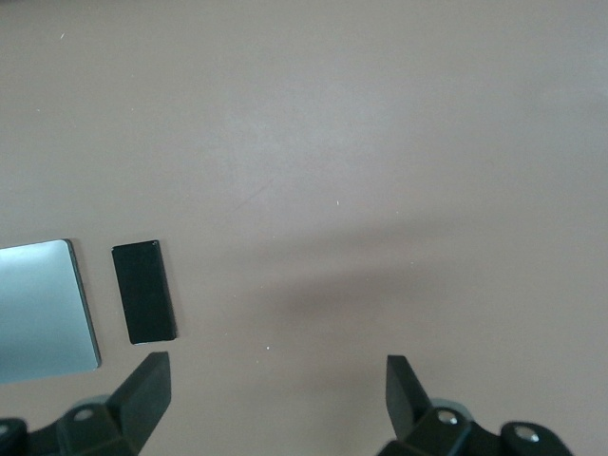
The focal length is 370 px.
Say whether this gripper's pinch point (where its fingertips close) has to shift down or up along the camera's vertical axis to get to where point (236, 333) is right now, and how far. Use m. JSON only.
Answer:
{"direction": "down", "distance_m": 0.105}

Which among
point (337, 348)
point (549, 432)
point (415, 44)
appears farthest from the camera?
point (337, 348)

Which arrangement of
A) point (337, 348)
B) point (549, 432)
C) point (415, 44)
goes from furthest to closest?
point (337, 348)
point (415, 44)
point (549, 432)

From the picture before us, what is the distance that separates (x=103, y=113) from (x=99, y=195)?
12.2 cm

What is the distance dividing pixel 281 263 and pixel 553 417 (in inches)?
19.70

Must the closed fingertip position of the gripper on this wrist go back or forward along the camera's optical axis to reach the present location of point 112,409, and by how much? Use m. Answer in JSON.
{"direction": "back", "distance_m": 0.050}

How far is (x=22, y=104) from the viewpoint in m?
0.54

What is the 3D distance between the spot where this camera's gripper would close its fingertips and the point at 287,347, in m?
0.43

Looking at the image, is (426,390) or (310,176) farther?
(426,390)

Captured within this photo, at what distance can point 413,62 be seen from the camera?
52.2 centimetres

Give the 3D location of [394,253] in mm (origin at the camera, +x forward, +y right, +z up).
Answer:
(556, 133, -36)

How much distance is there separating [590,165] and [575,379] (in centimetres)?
33.3

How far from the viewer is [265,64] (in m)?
0.53

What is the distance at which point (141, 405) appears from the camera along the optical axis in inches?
4.83

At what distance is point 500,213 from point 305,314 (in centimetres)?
33.1

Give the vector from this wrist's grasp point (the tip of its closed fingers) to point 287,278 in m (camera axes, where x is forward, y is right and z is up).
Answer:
(0.401, -0.018, -0.016)

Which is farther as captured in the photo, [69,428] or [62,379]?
[62,379]

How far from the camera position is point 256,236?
55.7 cm

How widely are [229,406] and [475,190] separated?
0.51 m

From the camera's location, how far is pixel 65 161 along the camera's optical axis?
551 mm

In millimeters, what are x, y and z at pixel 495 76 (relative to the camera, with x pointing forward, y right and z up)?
(522, 271, 219)

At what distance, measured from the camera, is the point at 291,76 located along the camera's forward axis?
528mm

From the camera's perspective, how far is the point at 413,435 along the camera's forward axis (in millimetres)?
100

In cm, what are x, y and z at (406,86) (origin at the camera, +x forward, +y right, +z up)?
(52.7, 14.3, 20.5)

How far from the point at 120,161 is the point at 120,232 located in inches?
4.26

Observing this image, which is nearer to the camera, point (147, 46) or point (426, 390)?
point (147, 46)

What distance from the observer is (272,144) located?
1.774 feet
